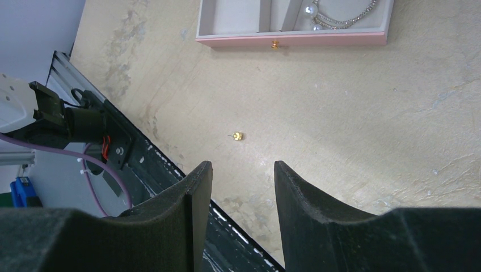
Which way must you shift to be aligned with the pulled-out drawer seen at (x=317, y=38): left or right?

Looks like right.

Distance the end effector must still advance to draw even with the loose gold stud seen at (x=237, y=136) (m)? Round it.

Approximately 0.12 m.

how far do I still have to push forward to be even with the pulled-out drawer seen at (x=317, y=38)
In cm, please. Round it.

15 cm or so.

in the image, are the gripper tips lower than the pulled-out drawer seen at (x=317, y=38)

Yes.

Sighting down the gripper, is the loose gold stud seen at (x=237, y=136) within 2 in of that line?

No

